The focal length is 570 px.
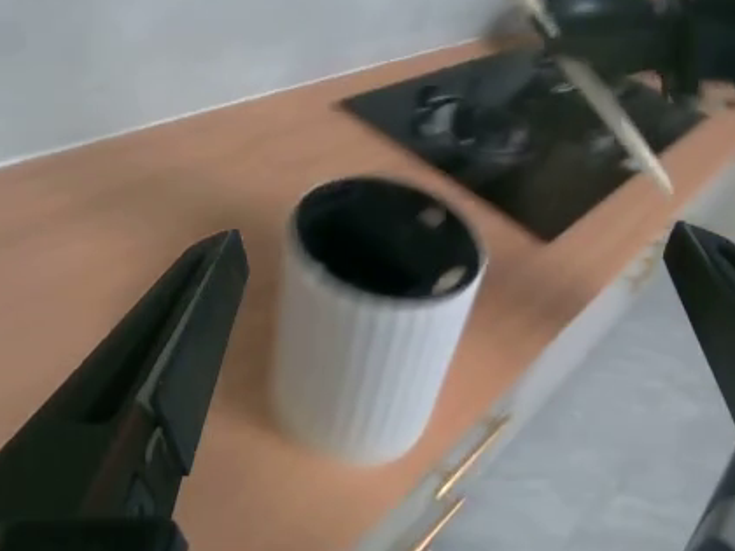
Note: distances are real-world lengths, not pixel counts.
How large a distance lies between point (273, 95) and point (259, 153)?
180 millimetres

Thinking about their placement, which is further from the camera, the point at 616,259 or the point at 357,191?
the point at 616,259

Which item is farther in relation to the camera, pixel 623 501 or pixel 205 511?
pixel 623 501

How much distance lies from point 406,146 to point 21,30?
0.506 metres

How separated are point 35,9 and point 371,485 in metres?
0.607

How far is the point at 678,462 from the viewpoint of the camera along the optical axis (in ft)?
4.858

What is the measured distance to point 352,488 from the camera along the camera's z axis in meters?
0.474

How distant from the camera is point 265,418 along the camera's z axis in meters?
0.507

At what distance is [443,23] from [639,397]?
1179 mm

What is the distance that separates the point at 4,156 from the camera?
28.16 inches

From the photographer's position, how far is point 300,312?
396mm

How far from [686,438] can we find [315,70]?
4.584 feet

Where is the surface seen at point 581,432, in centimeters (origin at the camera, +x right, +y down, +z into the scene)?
(57.6, 42.3, 149.3)

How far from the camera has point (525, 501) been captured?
4.346 feet

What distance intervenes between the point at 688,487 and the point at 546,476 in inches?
16.27

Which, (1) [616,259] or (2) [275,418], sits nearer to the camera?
(2) [275,418]

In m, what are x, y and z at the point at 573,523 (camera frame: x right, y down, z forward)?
(0.485, 0.587, 1.308)

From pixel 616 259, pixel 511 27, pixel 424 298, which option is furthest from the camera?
pixel 511 27

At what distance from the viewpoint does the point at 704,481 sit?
1.454 metres

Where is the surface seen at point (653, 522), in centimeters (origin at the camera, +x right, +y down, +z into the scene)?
(70.4, 60.9, 134.7)

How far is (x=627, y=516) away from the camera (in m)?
1.345

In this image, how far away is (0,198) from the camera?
0.661m

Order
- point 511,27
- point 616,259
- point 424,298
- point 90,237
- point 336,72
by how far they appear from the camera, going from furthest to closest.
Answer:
1. point 511,27
2. point 336,72
3. point 616,259
4. point 90,237
5. point 424,298
